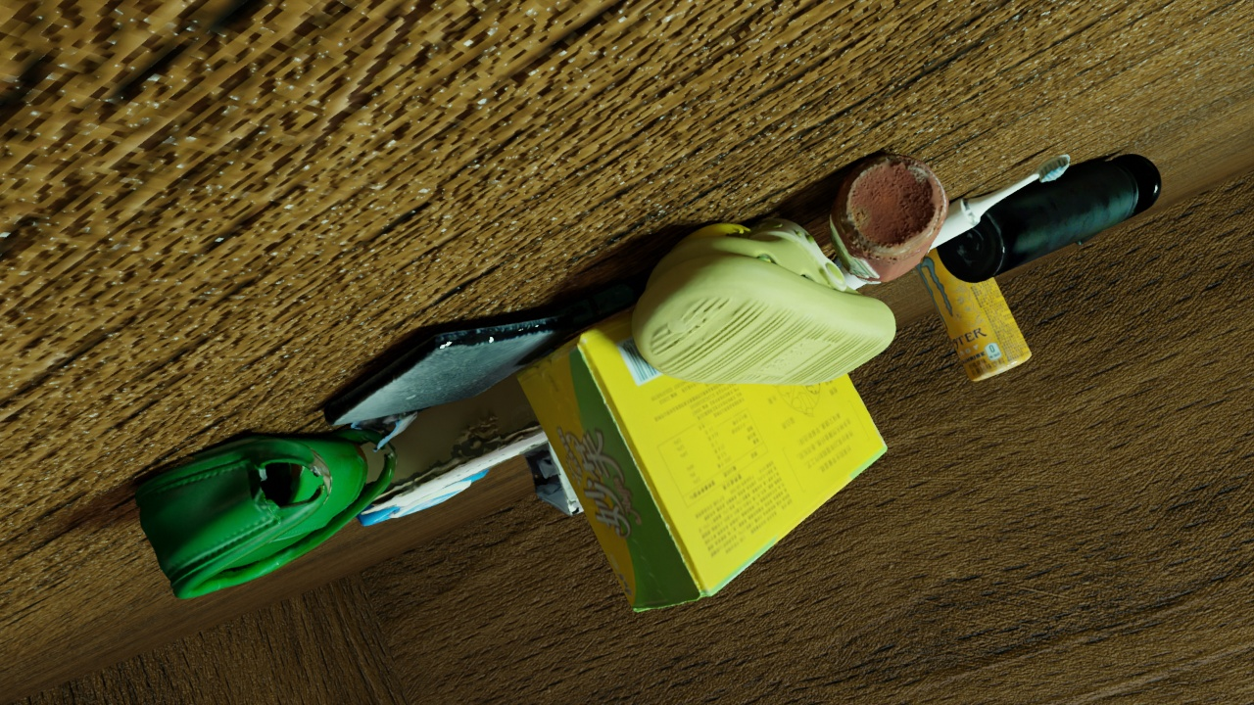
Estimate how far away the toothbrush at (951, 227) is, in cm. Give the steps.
Opposite edges: (847, 283), (1066, 155)
Physical size across the line of sight ~ 21.1 cm
Size in pixels = sqrt((1066 - 847)**2 + (283 - 155)**2) = 254 px
Focal length ~ 900 px
Distance from the camera = focal length * physical size / size in pixels = 900 * 21.1 / 254 = 74.8 cm
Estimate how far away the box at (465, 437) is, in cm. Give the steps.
Opposite edges: (363, 512), (539, 423)
Physical size across the line of sight ~ 13.8 cm
Size in pixels = sqrt((539 - 363)**2 + (512 - 423)**2) = 197 px
Distance from the camera = focal length * physical size / size in pixels = 900 * 13.8 / 197 = 63.0 cm
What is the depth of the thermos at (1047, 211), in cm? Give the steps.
Opposite edges: (942, 262), (1156, 166)
Physical size across the line of sight ~ 21.4 cm
Size in pixels = sqrt((1156 - 942)**2 + (262 - 166)**2) = 235 px
Distance from the camera = focal length * physical size / size in pixels = 900 * 21.4 / 235 = 82.0 cm
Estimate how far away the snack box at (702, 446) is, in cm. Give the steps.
Opposite edges: (583, 512), (851, 379)
Physical size across the line of sight ~ 18.7 cm
Size in pixels = sqrt((851 - 583)**2 + (512 - 379)**2) = 299 px
Distance from the camera = focal length * physical size / size in pixels = 900 * 18.7 / 299 = 56.3 cm
